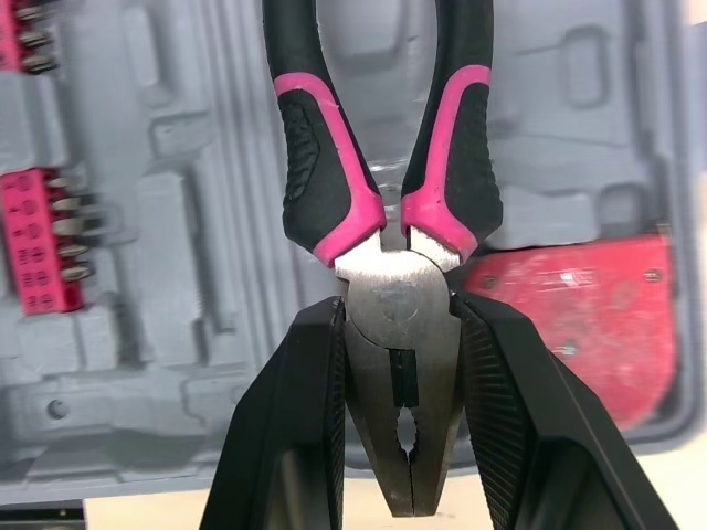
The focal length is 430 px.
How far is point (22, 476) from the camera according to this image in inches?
5.73

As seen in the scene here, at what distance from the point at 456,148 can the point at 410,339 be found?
0.040m

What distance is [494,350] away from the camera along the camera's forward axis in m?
0.069

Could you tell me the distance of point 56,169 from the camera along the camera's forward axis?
141mm

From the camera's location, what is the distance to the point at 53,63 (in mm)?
142

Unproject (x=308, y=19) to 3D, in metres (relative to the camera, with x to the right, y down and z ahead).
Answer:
(-0.010, -0.055, 0.095)

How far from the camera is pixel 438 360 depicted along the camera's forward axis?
0.087 meters

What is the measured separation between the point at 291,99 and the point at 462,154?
0.037m

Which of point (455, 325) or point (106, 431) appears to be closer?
point (455, 325)

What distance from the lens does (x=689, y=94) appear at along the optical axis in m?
0.113

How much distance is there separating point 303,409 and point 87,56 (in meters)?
0.146

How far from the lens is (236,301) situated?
0.443ft

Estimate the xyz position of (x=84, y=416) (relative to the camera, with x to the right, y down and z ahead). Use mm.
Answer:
(-97, 53, 152)

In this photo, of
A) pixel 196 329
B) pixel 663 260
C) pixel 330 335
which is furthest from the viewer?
pixel 196 329

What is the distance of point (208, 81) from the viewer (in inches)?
5.30

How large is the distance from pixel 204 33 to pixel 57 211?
0.076m

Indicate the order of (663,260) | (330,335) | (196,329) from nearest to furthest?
(330,335)
(663,260)
(196,329)

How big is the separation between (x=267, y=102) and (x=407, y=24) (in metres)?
0.049

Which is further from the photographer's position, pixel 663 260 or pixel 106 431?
pixel 106 431

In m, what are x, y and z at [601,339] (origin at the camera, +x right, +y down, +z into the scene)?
(0.068, 0.020, 0.119)

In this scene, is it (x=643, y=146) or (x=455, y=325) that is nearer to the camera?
(x=455, y=325)

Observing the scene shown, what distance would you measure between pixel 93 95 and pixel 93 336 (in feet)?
0.262

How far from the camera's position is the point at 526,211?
0.412ft
